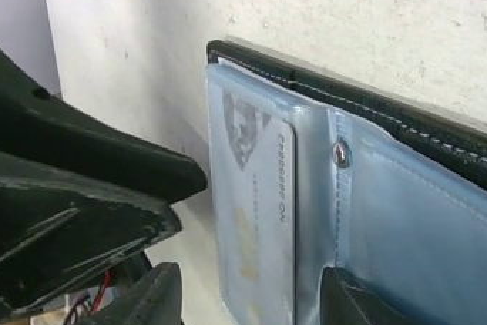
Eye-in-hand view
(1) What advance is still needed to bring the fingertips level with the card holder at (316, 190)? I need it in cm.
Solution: Something like 1.1cm.
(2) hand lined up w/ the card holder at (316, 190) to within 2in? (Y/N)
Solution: Y
